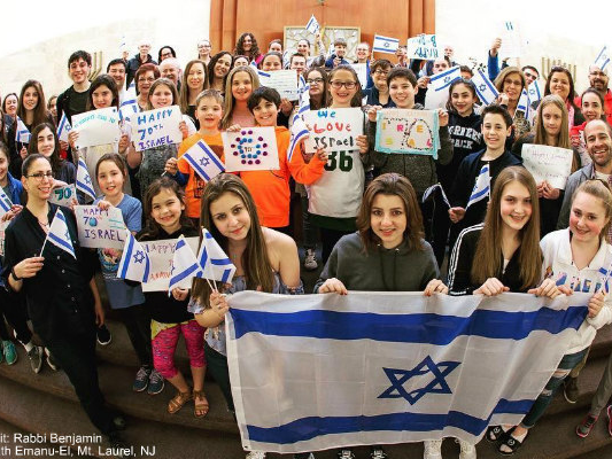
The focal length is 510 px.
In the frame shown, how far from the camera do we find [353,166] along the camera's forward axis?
355cm

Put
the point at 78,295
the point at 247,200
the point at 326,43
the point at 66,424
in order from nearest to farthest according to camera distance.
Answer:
the point at 247,200, the point at 78,295, the point at 66,424, the point at 326,43

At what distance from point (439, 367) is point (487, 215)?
836 mm

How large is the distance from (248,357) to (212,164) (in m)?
1.41

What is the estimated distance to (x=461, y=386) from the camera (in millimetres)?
2676

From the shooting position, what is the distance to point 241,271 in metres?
2.60

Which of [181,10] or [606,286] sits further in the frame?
[181,10]

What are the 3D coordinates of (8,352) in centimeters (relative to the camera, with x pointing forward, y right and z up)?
(411, -230, -96)

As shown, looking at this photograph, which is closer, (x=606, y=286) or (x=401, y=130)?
(x=606, y=286)

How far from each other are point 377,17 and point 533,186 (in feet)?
26.8

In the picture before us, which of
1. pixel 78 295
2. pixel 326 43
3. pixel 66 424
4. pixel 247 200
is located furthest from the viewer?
pixel 326 43

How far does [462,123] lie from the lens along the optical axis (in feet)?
12.3

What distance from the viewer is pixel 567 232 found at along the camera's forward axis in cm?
270

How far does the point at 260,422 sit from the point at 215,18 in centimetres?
896

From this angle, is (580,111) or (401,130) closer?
(401,130)

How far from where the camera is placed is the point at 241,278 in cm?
260

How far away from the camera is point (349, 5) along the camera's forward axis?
975cm

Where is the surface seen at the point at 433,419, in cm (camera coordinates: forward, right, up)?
(279, 71, -105)

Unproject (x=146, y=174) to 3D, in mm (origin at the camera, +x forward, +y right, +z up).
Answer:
(3815, -1163, 400)

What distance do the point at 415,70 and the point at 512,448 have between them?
4.64m

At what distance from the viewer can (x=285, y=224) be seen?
11.9 ft

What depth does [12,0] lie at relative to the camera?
870cm

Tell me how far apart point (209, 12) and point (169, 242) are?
8527 millimetres
